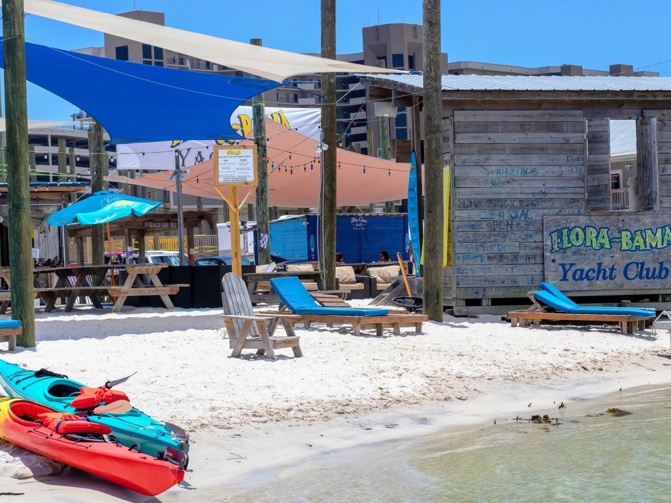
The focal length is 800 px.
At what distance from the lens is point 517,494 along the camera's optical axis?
17.3 ft

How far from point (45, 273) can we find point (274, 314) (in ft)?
31.3

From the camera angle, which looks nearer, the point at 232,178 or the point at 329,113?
the point at 232,178

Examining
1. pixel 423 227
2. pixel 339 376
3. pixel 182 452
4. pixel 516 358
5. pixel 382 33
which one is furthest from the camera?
pixel 382 33

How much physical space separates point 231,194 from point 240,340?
9.56 ft

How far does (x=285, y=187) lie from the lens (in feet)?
81.3

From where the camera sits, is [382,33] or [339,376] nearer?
[339,376]

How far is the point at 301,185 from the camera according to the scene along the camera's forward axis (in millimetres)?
24658

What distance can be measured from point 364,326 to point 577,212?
4.92m

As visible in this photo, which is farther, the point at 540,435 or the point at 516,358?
the point at 516,358

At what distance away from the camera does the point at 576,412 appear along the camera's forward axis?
752 centimetres

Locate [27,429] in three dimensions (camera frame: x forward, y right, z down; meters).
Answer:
(5.06, -1.94, 1.12)

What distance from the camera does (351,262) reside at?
2426 centimetres

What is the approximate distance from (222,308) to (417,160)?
14.6 feet

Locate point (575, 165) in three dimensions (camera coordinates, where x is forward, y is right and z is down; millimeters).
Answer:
(13641, 4081, -1464)

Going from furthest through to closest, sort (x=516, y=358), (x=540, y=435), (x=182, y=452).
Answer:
(x=516, y=358) > (x=540, y=435) > (x=182, y=452)

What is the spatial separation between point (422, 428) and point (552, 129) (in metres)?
8.24

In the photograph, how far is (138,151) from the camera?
22.2 metres

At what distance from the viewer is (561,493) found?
5.33 m

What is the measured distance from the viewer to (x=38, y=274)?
701 inches

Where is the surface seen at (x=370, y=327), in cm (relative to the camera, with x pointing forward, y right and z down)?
(1142, 50, 109)

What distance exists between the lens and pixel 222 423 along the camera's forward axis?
252 inches

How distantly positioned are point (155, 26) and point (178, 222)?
5.92m
